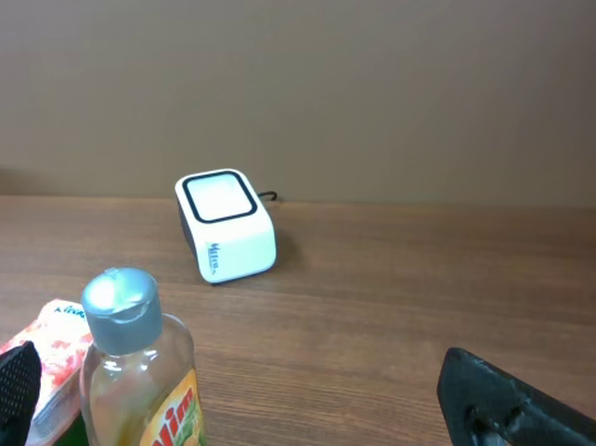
Is the bottle inside 1.5 inches of the manipulator's finger tips?
Answer: No.
